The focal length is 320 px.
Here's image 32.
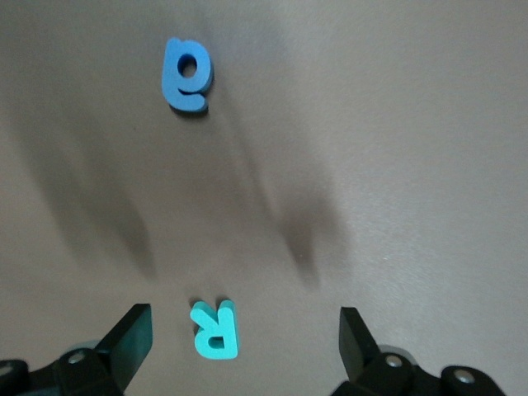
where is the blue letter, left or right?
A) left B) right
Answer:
A
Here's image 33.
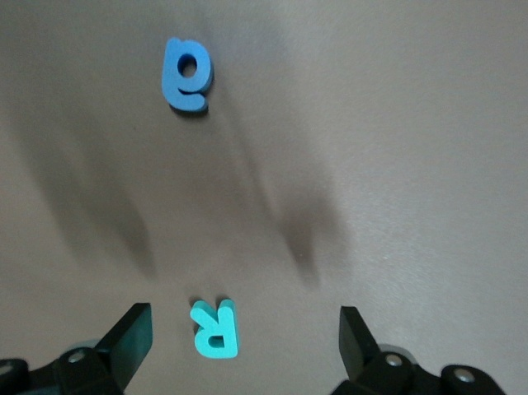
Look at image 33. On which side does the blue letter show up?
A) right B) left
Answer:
B
